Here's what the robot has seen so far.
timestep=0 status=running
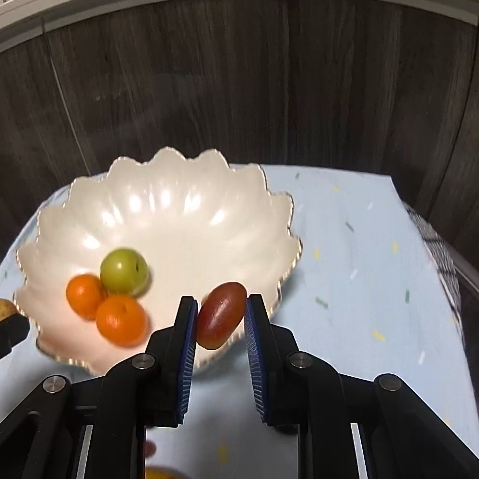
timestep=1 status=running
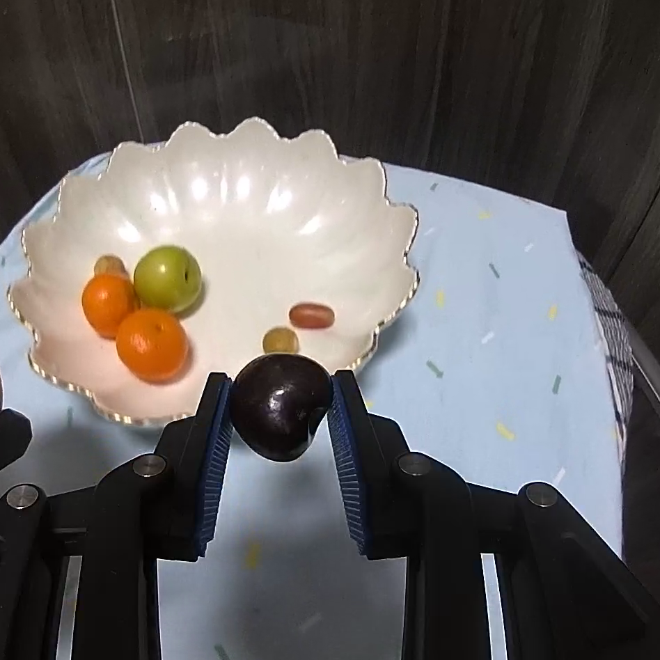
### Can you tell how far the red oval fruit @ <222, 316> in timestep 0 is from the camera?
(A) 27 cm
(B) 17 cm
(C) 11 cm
C

